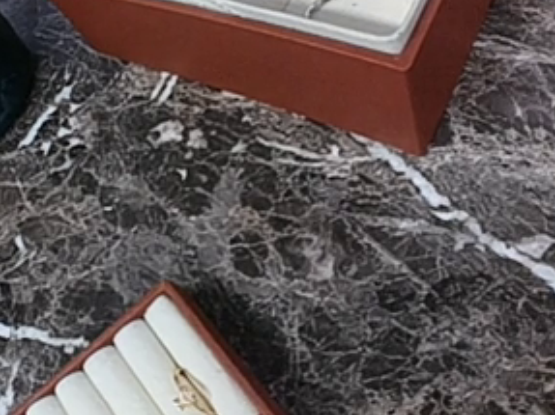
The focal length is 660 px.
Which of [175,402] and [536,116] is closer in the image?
[175,402]

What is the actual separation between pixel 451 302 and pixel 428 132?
0.06 meters

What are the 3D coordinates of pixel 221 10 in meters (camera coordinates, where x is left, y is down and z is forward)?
(0.018, -0.068, 0.222)

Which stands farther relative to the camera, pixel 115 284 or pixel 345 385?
pixel 115 284

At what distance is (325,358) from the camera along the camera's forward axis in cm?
22.3

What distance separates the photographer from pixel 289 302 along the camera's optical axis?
23.5 centimetres

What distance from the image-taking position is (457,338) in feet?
0.70

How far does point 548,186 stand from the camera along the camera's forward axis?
22.5 centimetres

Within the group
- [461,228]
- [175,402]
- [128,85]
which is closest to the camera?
[175,402]

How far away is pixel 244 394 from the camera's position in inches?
8.04

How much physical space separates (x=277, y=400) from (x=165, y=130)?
0.13 m

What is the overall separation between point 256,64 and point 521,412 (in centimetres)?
15.2

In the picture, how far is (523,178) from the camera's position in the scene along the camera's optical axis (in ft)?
0.75

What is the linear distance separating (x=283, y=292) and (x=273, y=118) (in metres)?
0.07

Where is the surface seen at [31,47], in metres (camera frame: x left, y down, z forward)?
(0.129, -0.086, 0.329)

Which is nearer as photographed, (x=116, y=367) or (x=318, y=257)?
(x=116, y=367)

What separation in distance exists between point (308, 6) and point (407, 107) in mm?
92

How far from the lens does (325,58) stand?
210mm

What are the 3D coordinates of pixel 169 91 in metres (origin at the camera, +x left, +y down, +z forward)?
(0.048, -0.052, 0.289)

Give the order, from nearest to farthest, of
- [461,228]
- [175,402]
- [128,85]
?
[175,402]
[461,228]
[128,85]

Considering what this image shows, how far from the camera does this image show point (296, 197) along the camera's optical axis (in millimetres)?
251

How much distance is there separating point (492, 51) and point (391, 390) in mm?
137

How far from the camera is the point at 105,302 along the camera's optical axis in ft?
0.83
